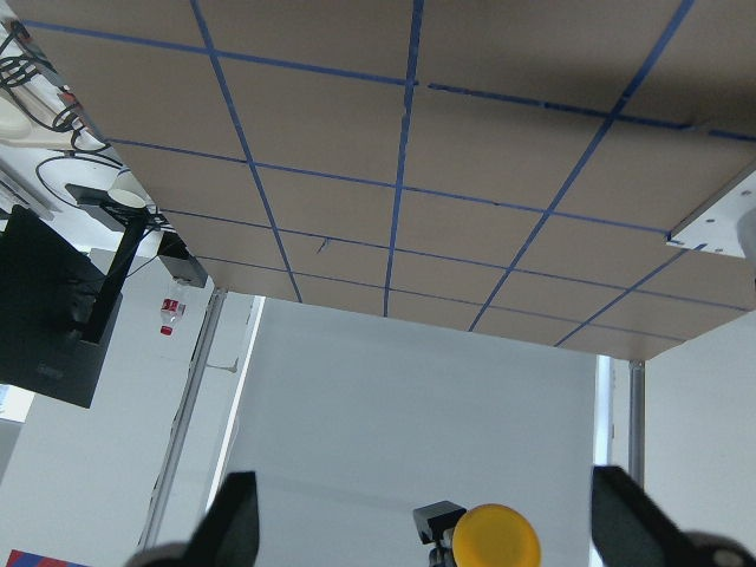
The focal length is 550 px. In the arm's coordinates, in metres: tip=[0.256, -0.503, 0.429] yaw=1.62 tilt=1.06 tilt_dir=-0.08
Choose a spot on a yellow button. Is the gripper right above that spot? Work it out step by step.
Yellow button: at (494, 536)
Where the gripper would land: above the image
Error right in the image ≈ 0.059 m
Error up in the image ≈ -0.217 m
Image right, in the arm's axes = (cos(yaw), sin(yaw)) = (cos(1.62), sin(1.62)) = (-0.049, 0.999)
Image up, in the arm's axes = (-sin(yaw), cos(yaw)) = (-0.999, -0.049)
Move = error right × image right + error up × image up = 0.059 × (-0.049, 0.999) + (-0.217) × (-0.999, -0.049) = (0.214, 0.070) m
Target = tip + move = (0.256, -0.503) + (0.214, 0.070) = (0.470, -0.433) m
Length of the move = √(0.214² + 0.070²) = 0.225 m
Lined up (within 0.02 m)? 0.225 ≥ 0.02, so no
